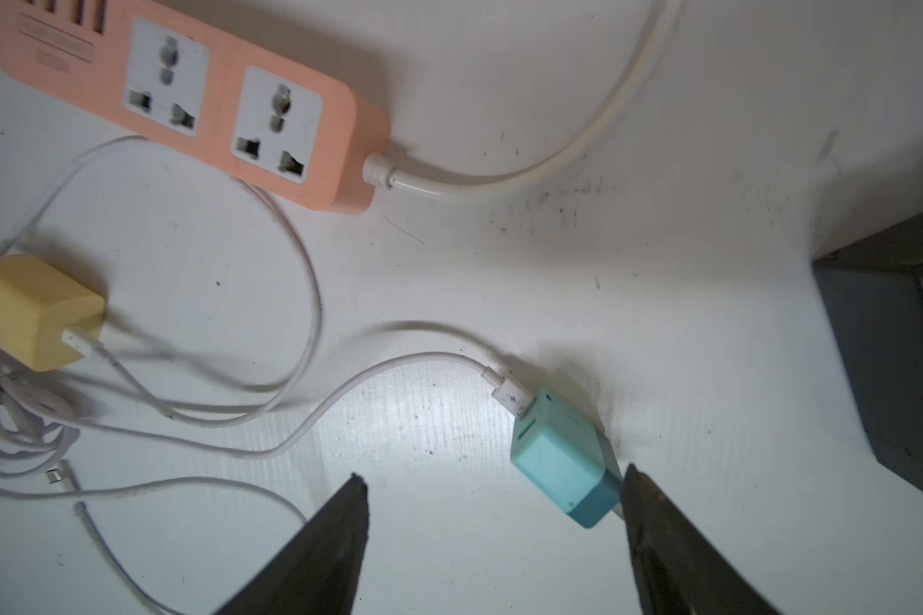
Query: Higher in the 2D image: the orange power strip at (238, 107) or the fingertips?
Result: the orange power strip at (238, 107)
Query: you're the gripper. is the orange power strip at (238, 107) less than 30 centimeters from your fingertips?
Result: yes
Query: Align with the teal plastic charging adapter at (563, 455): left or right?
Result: right
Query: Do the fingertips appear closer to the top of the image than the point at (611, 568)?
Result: yes
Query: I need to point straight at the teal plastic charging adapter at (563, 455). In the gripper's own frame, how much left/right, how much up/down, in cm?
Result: right 3 centimeters, then down 3 centimeters
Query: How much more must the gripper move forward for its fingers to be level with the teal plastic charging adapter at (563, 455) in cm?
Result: around 4 centimeters
